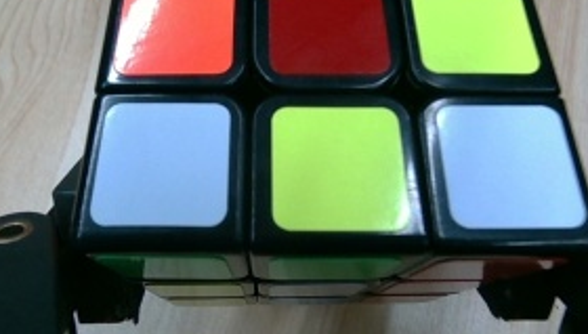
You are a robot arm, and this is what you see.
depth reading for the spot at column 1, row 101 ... 0.160 meters
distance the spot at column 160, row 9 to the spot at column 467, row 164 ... 0.052 meters
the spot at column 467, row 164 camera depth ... 0.064 meters
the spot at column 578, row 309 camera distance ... 0.071 meters
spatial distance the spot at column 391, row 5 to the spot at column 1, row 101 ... 0.151 meters
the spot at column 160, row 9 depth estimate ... 0.071 meters
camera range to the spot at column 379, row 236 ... 0.061 meters
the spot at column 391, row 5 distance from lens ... 0.073 meters
